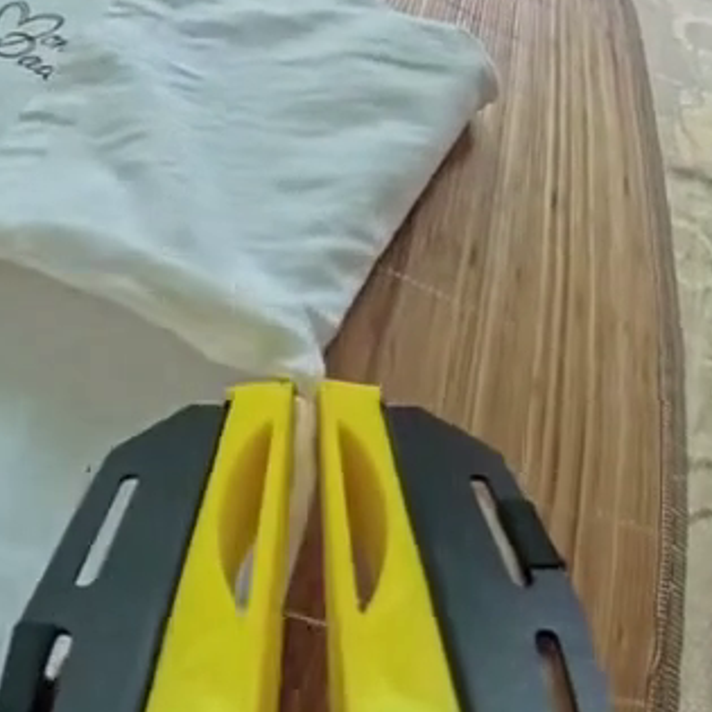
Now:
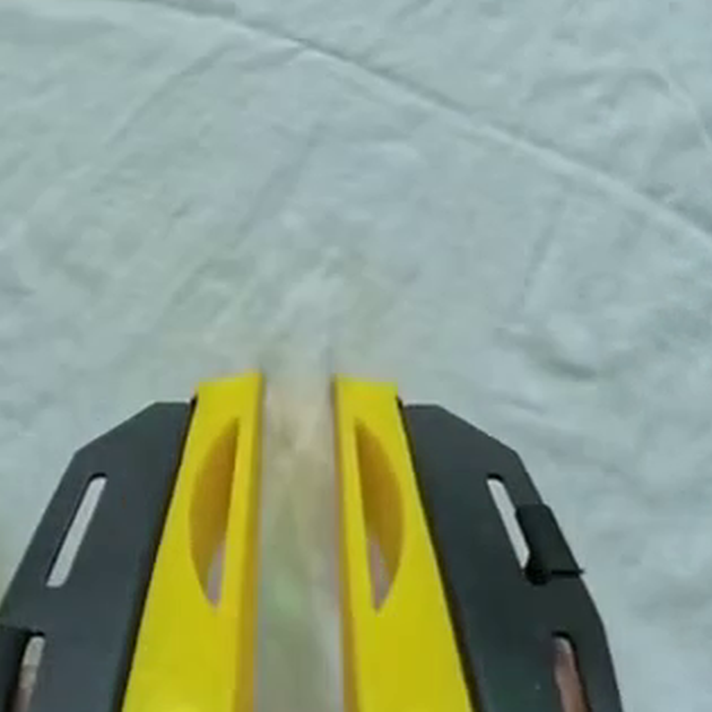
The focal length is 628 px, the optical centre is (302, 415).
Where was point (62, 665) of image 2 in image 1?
on the gripper
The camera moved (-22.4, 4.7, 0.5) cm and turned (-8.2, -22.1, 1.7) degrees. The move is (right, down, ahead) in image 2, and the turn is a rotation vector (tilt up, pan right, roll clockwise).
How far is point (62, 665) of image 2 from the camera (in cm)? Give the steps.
Match in image 1: it moves with the camera, so can't triangulate
Depth ≈ 6.9 cm
